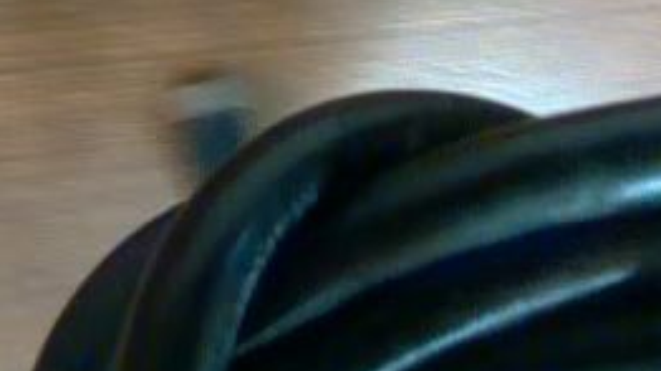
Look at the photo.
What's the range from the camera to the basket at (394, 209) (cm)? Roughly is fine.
can't see any basket
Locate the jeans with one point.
no jeans in view
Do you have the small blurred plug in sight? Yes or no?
yes
